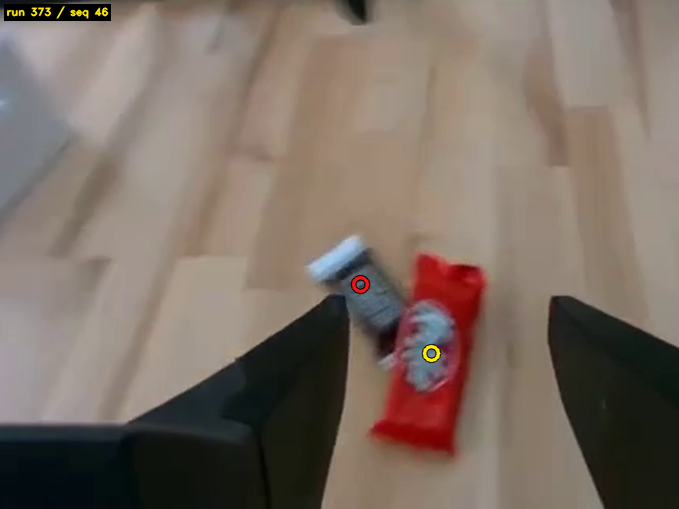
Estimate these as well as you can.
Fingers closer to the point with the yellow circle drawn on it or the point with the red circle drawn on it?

The point with the yellow circle drawn on it.

